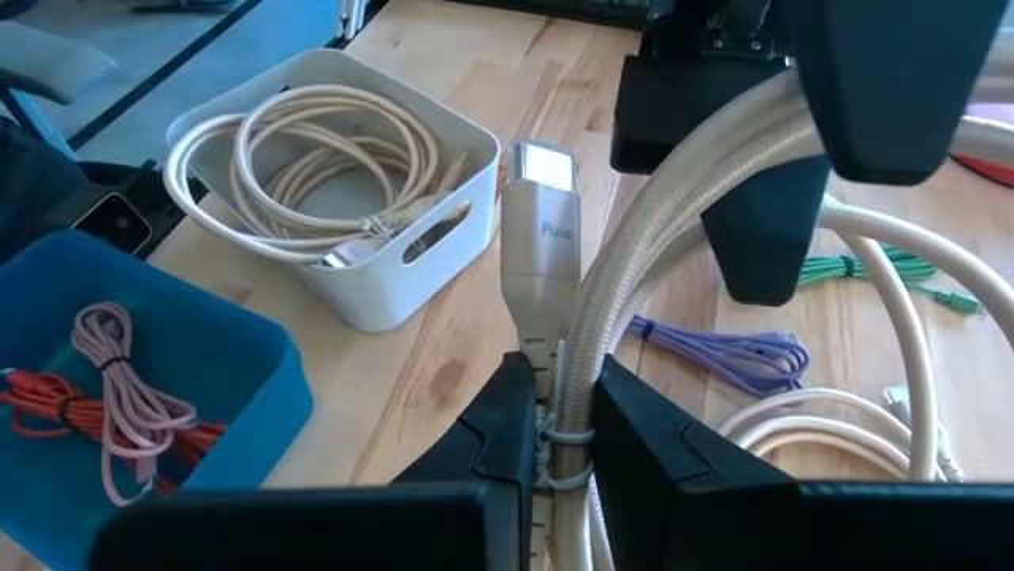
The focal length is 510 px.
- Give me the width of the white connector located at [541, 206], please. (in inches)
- It measures about 0.6 in.
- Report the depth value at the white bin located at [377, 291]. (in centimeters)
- The white bin located at [377, 291] sits about 30.6 cm away.
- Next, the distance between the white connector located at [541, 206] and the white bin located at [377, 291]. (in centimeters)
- Straight line: 22.6 cm.
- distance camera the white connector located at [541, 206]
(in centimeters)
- 9.9 cm.
